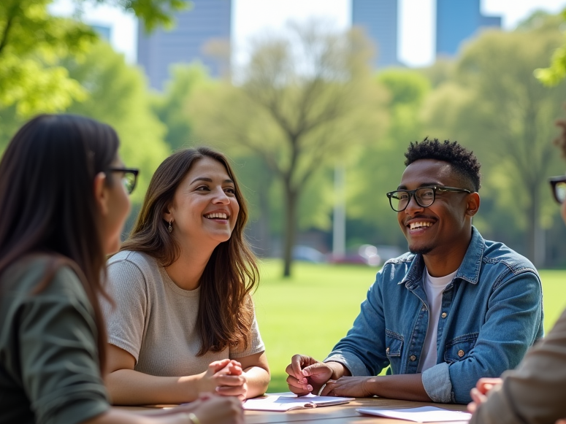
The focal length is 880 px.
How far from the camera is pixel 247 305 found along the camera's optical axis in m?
4.30

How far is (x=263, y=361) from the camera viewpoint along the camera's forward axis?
4.21 m

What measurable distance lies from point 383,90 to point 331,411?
38.2 meters

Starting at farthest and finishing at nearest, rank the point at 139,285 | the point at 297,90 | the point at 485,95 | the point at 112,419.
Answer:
the point at 485,95 → the point at 297,90 → the point at 139,285 → the point at 112,419

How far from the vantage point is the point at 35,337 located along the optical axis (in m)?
2.17

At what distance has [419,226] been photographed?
4.27m

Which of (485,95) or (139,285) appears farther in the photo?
(485,95)

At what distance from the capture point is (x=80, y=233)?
247 cm

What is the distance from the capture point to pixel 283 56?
39816 mm

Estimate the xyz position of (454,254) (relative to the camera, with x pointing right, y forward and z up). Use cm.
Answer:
(83, 425, -21)

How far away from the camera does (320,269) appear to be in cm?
5030

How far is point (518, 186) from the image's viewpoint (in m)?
46.6

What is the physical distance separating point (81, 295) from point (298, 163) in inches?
1638

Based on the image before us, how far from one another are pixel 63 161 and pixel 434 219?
2256 millimetres

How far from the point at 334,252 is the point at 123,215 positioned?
216 ft

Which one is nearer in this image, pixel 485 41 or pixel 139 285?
pixel 139 285

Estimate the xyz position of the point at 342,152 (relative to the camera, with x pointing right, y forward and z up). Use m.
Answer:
(2.72, 40.39, 2.75)

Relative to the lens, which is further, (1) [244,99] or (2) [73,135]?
(1) [244,99]

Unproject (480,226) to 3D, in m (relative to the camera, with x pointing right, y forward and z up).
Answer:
(13.20, 58.29, -0.97)

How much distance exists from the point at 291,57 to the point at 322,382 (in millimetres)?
36780

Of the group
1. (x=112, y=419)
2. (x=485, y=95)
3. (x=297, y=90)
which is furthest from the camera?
(x=485, y=95)

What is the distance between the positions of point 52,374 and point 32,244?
40cm

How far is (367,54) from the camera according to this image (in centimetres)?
3997
